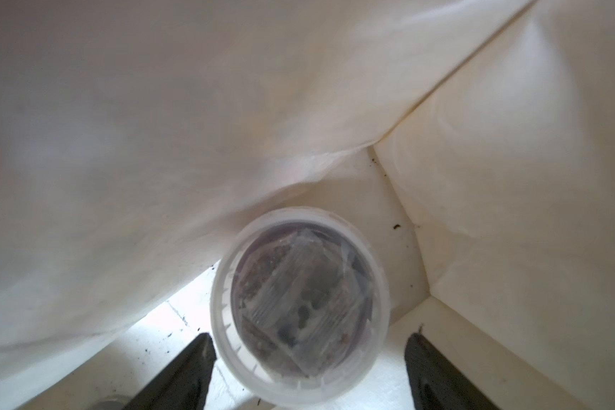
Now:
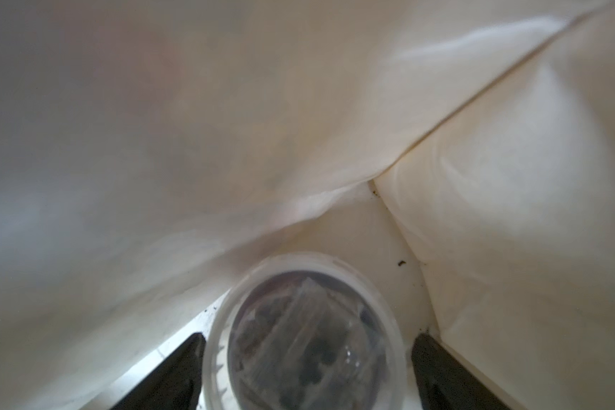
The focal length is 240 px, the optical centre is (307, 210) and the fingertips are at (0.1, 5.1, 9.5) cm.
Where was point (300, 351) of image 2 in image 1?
[297, 292]
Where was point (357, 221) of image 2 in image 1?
[357, 188]
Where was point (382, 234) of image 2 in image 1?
[380, 200]
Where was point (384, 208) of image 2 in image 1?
[382, 174]
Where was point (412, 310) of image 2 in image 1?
[404, 269]
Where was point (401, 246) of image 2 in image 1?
[397, 211]
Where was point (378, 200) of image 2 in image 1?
[377, 167]
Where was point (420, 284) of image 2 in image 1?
[413, 245]
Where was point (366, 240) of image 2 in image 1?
[365, 205]
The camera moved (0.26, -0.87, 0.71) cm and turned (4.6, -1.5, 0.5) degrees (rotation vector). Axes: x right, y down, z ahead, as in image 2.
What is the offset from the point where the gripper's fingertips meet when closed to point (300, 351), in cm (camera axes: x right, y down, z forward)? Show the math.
Match in image 1: (297, 292)
Lens distortion: small
Without the rotation = (297, 292) rotated by (-4.6, 1.5, -0.5) degrees = (304, 314)
Disparity in y = 314 - 351 = -37 px
Pixels from centre = 314 - 210 = 104 px
Depth = (focal length * move down - pixels from centre * move ahead) / disparity = (240 * (-0.87) - 104 * 0.71) / (-37) = (-208.8 - 73.84) / (-37) = -282.64 / (-37) = 7.6 cm
Right of the camera ~ -0.2 cm
Down from the camera ~ 4.2 cm
Offset = (right, down, depth) - fingertips = (-0.2, 4.2, 7.6) - (0.1, 5.1, 9.5) = (-0.3, -0.9, -1.9) cm
Between the fingers? maybe
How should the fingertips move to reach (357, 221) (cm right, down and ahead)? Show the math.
Match in image 1: (357, 188)
Lens distortion: small, but non-square pixels can throw off triangulation
Estimated depth ~ 15.9 cm
Right of the camera = (x - centre x) * depth / focal length = (357 - 307) * 15.9 / 240 = 3.3 cm
Down from the camera = (y - centre y) * depth / focal length = (221 - 210) * 15.9 / 240 = 0.7 cm
Offset = (right, down, depth) - fingertips = (3.3, 0.7, 15.9) - (0.1, 5.1, 9.5) = (3.2, -4.4, 6.4) cm
Between the fingers? no
